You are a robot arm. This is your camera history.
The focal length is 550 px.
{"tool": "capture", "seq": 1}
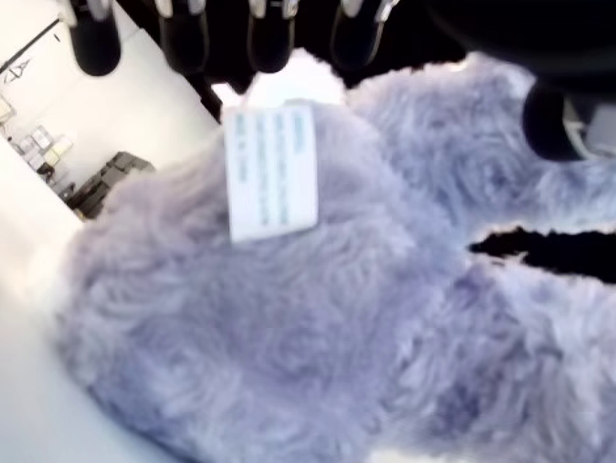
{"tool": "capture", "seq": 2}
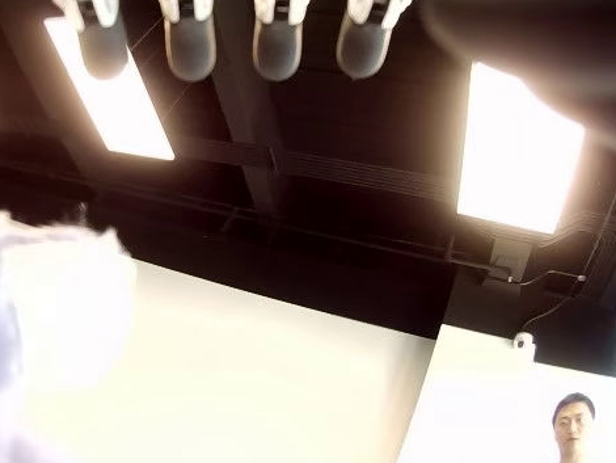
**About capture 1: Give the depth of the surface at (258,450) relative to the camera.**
11.4 centimeters

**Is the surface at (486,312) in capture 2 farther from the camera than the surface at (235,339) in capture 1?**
Yep

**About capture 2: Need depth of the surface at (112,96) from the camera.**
255.8 centimeters

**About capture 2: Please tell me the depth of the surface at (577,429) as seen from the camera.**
177.5 centimeters

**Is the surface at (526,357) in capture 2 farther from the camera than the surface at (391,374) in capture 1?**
Yep

